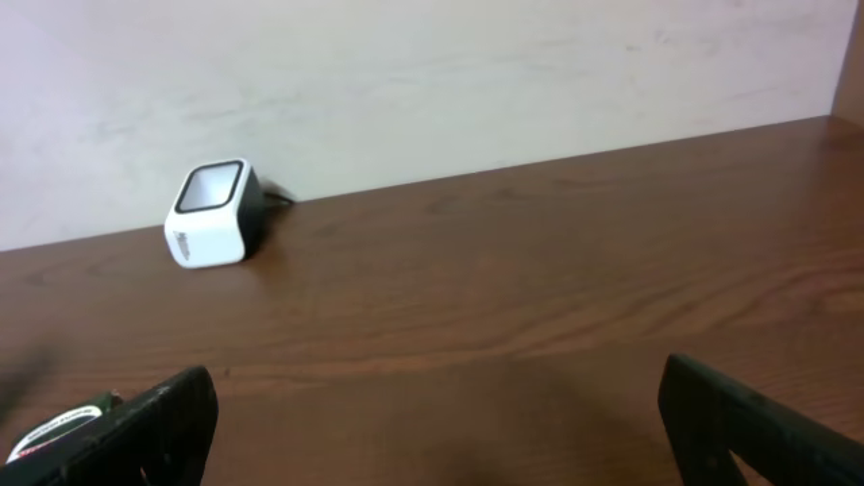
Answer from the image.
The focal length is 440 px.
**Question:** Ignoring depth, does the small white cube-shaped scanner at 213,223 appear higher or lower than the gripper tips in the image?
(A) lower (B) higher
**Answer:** B

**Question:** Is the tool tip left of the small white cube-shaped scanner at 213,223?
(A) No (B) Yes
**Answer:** A

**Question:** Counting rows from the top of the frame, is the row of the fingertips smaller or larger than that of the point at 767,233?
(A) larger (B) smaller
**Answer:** A

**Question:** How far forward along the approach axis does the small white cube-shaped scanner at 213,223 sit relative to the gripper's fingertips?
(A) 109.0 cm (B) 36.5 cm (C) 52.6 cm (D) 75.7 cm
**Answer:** B

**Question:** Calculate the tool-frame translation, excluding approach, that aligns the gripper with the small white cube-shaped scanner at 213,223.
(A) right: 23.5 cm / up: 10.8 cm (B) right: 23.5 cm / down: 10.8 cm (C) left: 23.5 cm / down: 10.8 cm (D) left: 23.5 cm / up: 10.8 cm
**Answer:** C

